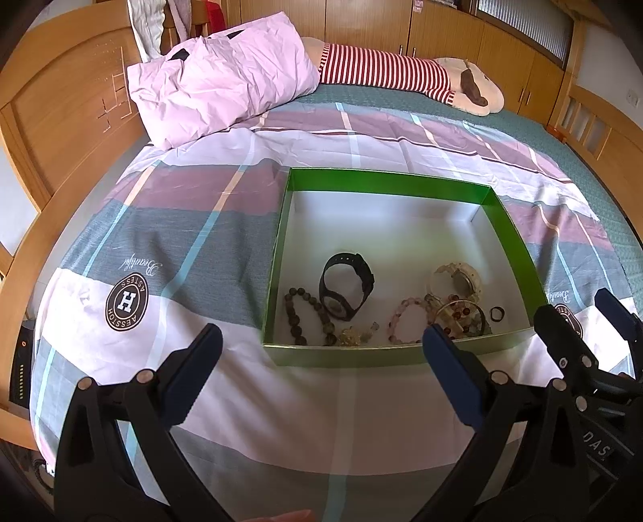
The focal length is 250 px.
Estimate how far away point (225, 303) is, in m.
0.249
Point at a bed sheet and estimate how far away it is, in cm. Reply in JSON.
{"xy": [342, 445], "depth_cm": 16.8}
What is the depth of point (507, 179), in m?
0.426
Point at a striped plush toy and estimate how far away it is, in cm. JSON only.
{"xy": [454, 82], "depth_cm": 68.1}
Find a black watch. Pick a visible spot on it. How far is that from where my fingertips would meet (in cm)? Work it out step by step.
Where the fingertips would meet: pixel (320, 320), depth: about 13.1 cm
Black watch: pixel (333, 301), depth: about 24.0 cm
Forward = object depth - fingertip depth = 24.0 - 13.1 = 10.9 cm
Right of the fingertips: about 1.2 cm
Down from the fingertips: about 1.0 cm
Straight-line distance = sqrt(forward^2 + right^2 + down^2) = sqrt(10.9^2 + 1.2^2 + 1.0^2) = 11.0 cm
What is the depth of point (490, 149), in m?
0.513
